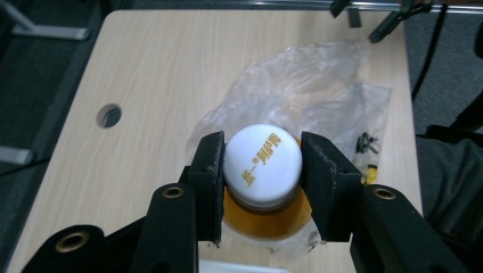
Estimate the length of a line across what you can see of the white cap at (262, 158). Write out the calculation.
Real span ≈ 3.2 cm
Opposite edges: (262, 124), (262, 208)
Span in the image = 208 − 124 = 84 px
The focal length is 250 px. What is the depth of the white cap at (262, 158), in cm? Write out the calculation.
Depth = focal length × real span / span in the image = 250 × 3.2 / 84 = 9.5 cm
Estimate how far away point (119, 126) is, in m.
0.45
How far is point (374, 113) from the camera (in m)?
0.36
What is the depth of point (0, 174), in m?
1.25
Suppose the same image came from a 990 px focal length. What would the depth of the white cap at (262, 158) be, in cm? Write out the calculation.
Depth = focal length × real span / span in the image = 990 × 3.2 / 84 = 37.7 cm
